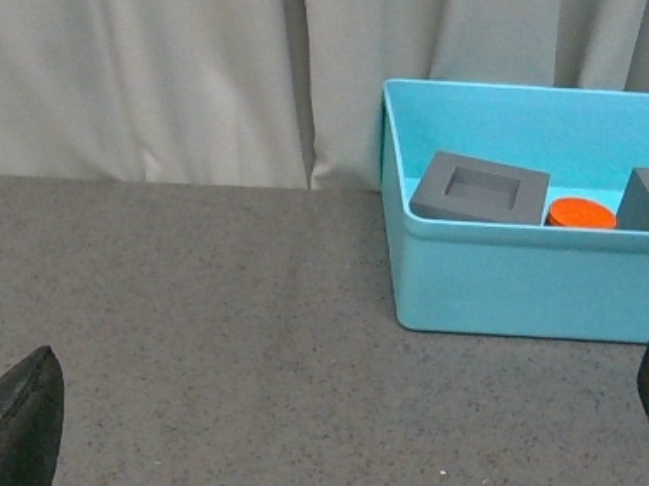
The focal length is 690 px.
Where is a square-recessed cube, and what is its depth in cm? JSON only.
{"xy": [461, 187], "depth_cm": 52.6}
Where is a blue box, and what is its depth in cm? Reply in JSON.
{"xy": [511, 279], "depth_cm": 46.6}
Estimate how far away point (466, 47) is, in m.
0.601
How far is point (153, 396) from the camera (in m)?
0.449
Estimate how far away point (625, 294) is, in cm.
46.7
